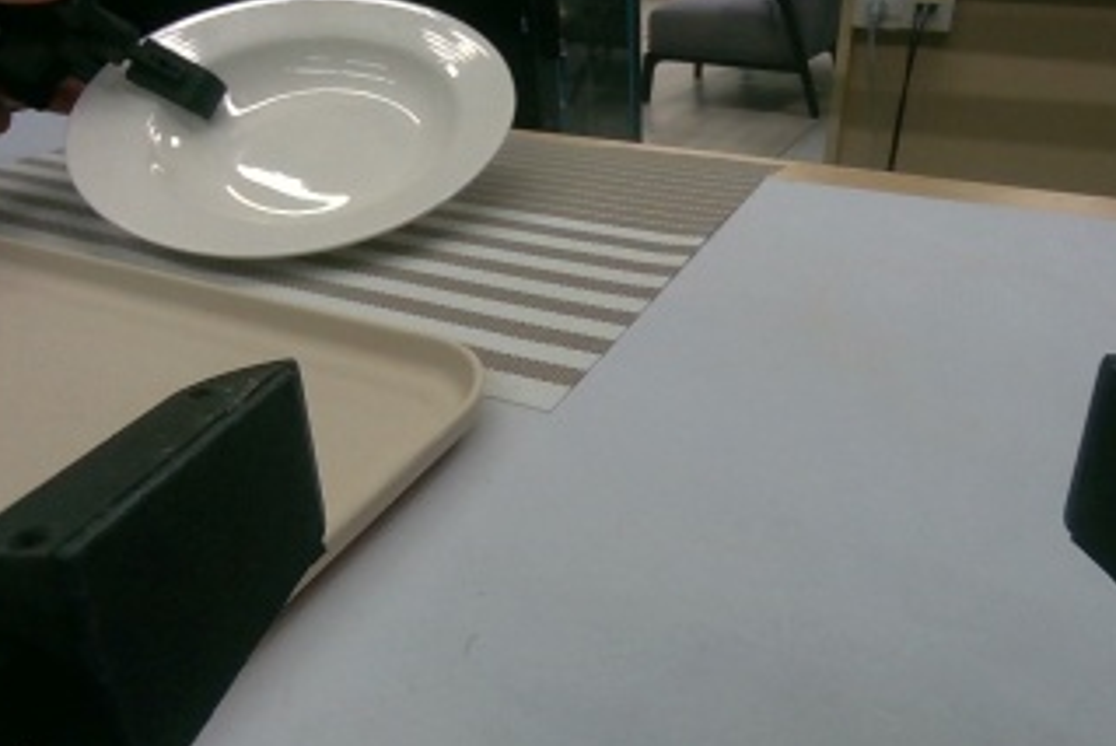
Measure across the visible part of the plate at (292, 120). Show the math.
Actual size: about 21.2 cm
Edge pixels: (68, 126), (509, 126)
Size in the image = 509 - 68 = 441 px
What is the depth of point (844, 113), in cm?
149.4
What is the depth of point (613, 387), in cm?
25.9
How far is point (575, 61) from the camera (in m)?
1.769
